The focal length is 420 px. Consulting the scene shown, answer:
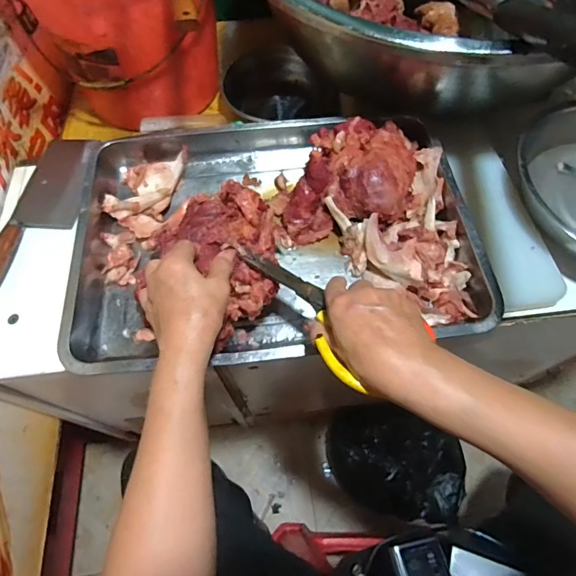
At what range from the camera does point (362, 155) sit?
20.89 inches

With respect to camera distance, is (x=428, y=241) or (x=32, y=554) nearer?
(x=428, y=241)

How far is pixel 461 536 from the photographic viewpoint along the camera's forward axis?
3.450ft

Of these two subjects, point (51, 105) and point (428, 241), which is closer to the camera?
point (428, 241)

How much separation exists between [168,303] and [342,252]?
0.26 meters

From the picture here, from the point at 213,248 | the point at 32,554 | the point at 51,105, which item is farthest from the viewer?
the point at 51,105

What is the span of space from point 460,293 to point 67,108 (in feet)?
2.84

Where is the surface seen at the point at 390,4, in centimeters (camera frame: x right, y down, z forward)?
(16.2, -44.8, 61.9)

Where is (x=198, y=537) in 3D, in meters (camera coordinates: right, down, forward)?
(-0.065, 0.178, 0.322)

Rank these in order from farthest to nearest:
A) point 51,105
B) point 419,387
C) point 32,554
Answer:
point 51,105 → point 32,554 → point 419,387

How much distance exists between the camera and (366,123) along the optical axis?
54.4 centimetres

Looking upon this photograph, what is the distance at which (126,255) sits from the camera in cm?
53.7

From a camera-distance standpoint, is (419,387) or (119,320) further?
(119,320)

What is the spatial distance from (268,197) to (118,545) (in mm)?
444

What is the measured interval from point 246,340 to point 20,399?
0.41 m

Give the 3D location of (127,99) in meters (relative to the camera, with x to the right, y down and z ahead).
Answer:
(-0.301, -0.356, 0.741)

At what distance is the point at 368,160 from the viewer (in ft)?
1.72

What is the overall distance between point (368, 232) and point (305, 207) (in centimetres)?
8.8

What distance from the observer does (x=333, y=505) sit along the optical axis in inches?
42.45

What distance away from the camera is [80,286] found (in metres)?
0.51

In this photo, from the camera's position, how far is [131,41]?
0.62 m

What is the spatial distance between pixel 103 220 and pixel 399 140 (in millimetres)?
420

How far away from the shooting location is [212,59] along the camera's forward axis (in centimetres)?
79.1
